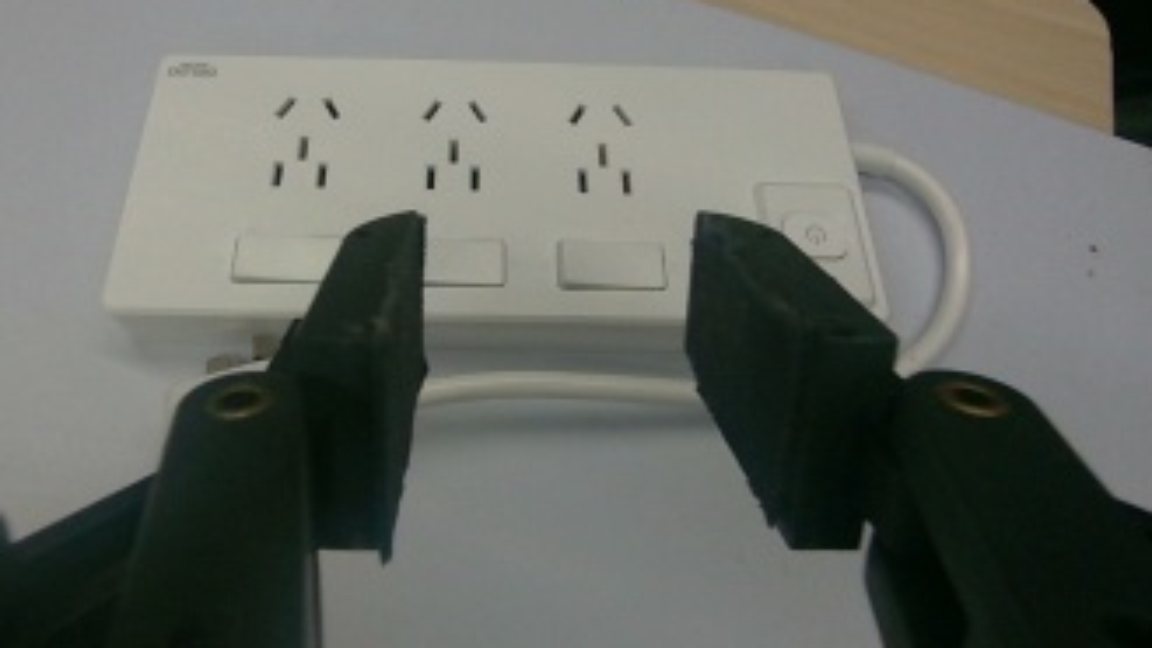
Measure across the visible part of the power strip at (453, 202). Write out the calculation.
Actual span ≈ 21.0 cm
Endpoints: (130, 191), (862, 216)
Apparent span = √((862 - 130)² + (216 - 191)²) = 732 px
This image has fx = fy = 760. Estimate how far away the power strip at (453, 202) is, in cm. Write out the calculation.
Distance = focal length · actual span / apparent span = 760 · 21.0 / 732 = 21.8 cm
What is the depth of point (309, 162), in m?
0.221
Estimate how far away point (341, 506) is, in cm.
7.7
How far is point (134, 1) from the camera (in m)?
0.280
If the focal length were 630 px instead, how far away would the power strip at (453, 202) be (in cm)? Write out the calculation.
Distance = focal length · actual span / apparent span = 630 · 21.0 / 732 = 18.1 cm
